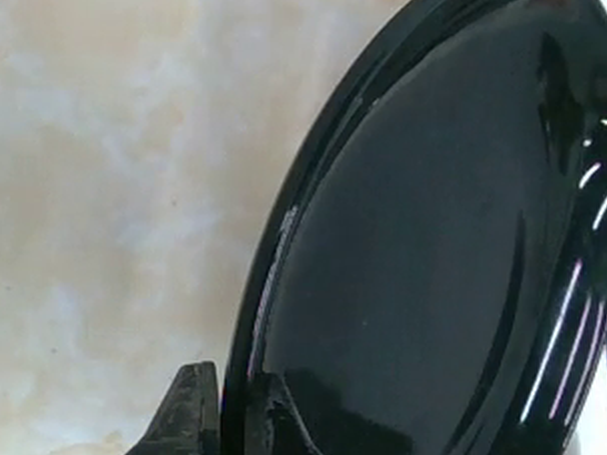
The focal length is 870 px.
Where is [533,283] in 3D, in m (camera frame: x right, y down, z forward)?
(0.057, 0.014, 0.219)

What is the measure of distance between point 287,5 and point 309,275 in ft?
0.889

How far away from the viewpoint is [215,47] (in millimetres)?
384

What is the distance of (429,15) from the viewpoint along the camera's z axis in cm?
15.1

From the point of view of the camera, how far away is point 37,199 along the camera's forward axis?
32.5cm

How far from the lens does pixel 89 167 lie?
0.339 m

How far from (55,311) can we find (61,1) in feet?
0.405

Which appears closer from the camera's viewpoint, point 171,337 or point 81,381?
point 81,381

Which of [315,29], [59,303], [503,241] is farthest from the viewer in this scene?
[315,29]

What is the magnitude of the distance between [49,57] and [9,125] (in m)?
0.033

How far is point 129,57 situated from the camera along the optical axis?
35.7 cm

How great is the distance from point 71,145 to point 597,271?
20.4 cm

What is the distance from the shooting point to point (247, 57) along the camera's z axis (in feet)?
1.290

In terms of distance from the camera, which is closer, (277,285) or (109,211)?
(277,285)

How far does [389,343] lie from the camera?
0.189 m

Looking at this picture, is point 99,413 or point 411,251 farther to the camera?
point 99,413

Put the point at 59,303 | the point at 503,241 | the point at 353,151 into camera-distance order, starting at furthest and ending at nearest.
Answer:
the point at 59,303 → the point at 503,241 → the point at 353,151

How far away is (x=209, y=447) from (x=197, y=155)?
0.893 feet

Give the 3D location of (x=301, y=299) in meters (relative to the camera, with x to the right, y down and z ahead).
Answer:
(-0.001, 0.014, 0.164)

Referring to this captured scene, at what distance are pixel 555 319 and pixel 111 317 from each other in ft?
0.588

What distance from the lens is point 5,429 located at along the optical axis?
11.99 inches

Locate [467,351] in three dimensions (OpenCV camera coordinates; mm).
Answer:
(39, 30, 209)

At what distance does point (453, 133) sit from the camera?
0.186 meters
